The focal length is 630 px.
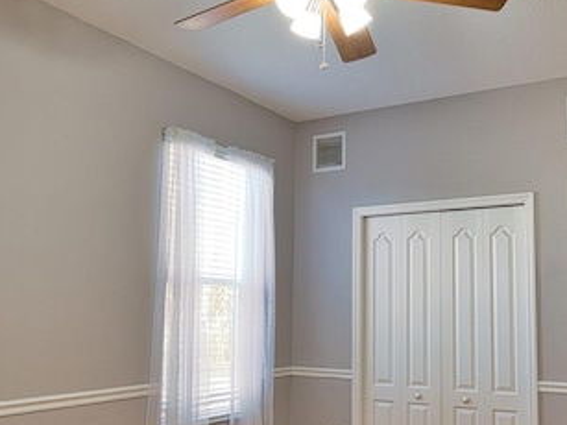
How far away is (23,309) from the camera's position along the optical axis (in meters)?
3.12

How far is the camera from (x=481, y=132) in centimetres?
429

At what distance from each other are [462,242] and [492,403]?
3.61 ft

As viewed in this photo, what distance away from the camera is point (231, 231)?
171 inches

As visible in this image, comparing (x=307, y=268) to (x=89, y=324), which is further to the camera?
(x=307, y=268)

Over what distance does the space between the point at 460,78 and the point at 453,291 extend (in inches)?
56.6

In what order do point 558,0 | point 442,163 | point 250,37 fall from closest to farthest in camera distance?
point 558,0, point 250,37, point 442,163

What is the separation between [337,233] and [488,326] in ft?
4.45

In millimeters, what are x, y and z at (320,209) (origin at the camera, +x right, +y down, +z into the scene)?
(303, -17, 4970)

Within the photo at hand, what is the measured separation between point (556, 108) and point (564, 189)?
1.78 feet

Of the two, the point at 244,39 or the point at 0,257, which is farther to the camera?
the point at 244,39

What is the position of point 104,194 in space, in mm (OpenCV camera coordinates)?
(-962, -89, 3586)

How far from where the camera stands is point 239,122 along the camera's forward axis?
460 centimetres

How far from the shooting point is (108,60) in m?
3.68

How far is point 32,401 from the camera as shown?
311cm

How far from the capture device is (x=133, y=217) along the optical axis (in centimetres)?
373

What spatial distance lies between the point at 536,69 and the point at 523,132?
43 centimetres

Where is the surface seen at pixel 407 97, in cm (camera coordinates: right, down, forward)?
(89, -82, 450)

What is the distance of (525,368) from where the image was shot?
3.91 meters

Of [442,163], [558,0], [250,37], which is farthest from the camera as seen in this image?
[442,163]

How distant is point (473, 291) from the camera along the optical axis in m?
4.21

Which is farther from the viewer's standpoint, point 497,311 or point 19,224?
point 497,311

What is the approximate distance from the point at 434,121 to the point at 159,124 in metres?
1.91
